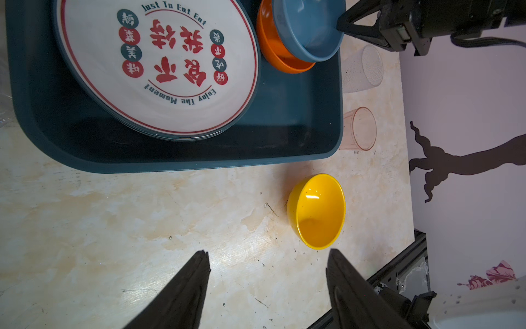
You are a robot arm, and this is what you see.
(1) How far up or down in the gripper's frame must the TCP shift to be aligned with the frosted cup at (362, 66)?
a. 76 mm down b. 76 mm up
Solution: b
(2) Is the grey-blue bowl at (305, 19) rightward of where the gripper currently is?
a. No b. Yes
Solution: b
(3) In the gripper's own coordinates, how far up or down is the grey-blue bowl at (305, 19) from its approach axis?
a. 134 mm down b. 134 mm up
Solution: b
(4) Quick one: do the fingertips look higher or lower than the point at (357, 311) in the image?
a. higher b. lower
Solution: a
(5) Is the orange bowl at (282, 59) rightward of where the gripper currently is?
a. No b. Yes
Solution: b
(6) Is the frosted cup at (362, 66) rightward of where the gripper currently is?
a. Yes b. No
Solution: a
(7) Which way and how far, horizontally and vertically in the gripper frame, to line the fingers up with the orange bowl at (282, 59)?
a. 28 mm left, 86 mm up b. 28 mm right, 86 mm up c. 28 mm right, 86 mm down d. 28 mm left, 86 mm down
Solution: b
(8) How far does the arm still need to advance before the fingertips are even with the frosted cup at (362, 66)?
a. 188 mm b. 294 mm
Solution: b
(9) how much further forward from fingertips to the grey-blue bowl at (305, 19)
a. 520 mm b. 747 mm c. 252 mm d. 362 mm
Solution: c
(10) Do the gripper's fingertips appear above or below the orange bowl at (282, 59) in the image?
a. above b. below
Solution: b
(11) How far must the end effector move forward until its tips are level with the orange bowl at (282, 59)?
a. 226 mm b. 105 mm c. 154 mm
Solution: a
